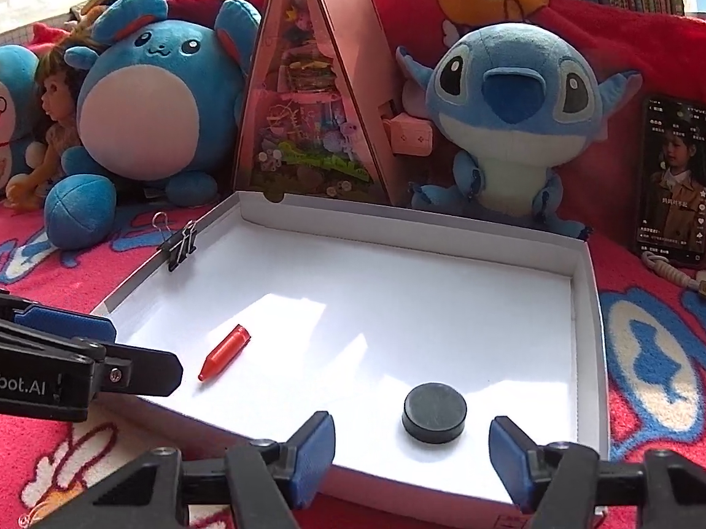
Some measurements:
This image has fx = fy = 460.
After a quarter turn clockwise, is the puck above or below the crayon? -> Below.
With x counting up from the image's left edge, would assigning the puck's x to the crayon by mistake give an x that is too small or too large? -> Too large.
